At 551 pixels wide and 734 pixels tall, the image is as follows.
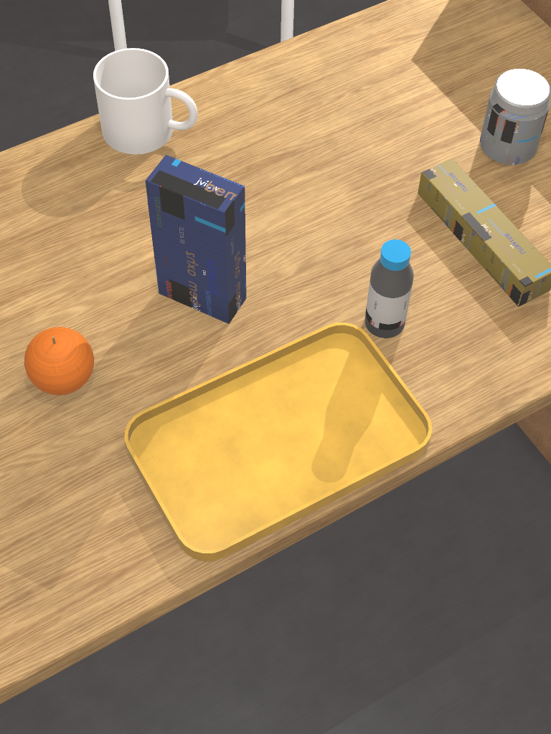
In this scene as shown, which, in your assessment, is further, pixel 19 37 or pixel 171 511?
pixel 19 37

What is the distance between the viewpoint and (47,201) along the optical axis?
1.319 meters

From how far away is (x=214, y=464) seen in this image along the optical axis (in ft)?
3.689

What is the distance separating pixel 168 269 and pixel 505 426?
392 millimetres

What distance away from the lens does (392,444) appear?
3.741ft

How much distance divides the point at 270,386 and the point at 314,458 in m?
0.096

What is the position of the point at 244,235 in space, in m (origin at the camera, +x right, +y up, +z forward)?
(-0.032, 0.135, 1.151)

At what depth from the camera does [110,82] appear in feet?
4.468

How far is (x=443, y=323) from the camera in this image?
122.9 centimetres

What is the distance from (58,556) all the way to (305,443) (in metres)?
0.267

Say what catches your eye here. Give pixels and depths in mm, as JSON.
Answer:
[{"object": "tray", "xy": [275, 439], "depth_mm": 1141}, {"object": "mug", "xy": [141, 114], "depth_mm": 1311}]

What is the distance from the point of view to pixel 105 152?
53.72 inches

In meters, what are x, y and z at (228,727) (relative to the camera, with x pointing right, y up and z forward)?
(-0.073, -0.564, 1.760)

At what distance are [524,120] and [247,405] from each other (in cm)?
46.9

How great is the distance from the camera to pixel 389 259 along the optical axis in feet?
3.682

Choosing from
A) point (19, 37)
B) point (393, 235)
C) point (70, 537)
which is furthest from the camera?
point (19, 37)

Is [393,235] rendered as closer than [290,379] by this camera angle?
No

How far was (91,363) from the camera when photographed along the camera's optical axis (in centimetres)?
114.8
